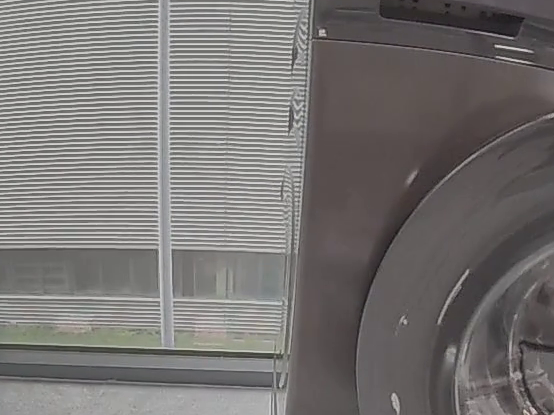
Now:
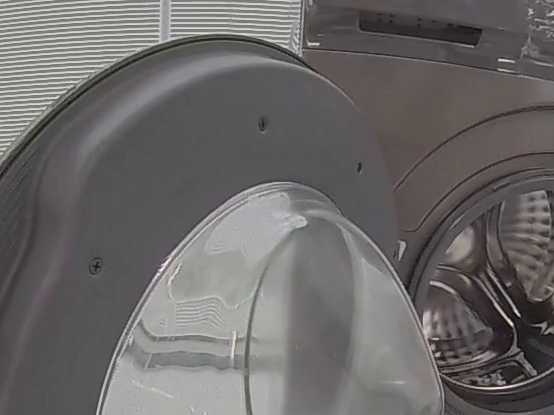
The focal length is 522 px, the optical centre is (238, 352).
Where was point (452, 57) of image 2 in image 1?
[485, 49]
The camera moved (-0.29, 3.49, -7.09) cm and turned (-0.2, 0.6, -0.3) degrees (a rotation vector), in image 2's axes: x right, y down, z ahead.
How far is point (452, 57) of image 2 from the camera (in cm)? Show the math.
Match in image 1: (485, 49)
Lens distortion: too large to triangulate
Estimated depth: about 43.5 cm
